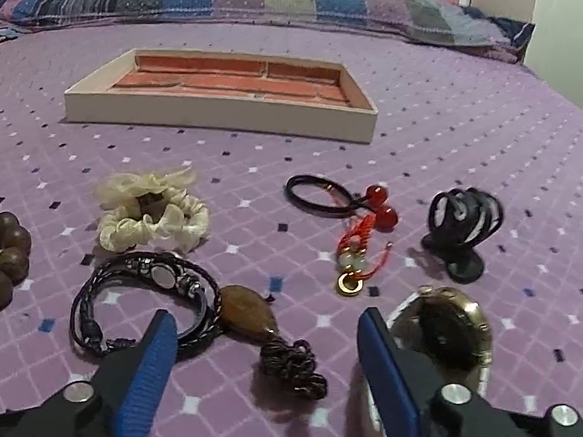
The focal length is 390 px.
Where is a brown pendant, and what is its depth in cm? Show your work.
Pixel: (247, 313)
Edge pixels: (220, 313), (272, 313)
Span in the image = 272 - 220 = 52 px
True span ≈ 2.4 cm
Distance from the camera = focal length · true span / span in the image = 390 · 2.4 / 52 = 18.0 cm
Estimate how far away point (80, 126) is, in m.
0.376
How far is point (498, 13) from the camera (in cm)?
127.0
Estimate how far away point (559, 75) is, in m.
1.122
